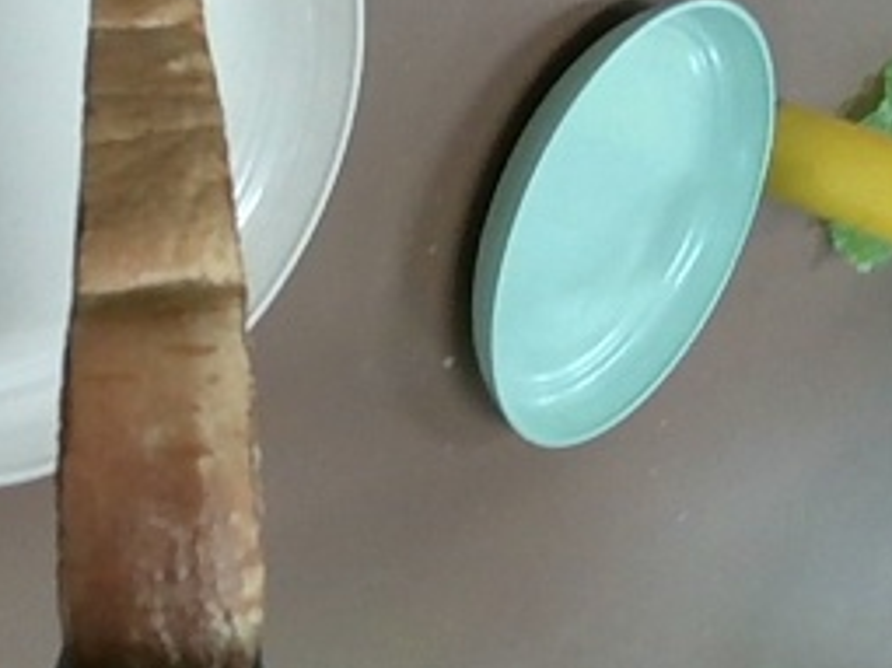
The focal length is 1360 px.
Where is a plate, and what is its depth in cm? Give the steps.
Location: (627, 201)
Edge pixels: (515, 427), (728, 2)
Size in pixels = √((728 − 515)² + (427 − 2)²) = 475 px
Actual size ≈ 19.8 cm
Depth = focal length × actual size ÷ size in pixels = 1360 × 19.8 ÷ 475 = 56.7 cm
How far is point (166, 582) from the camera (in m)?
0.12
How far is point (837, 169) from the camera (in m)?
0.64
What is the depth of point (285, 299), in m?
0.46
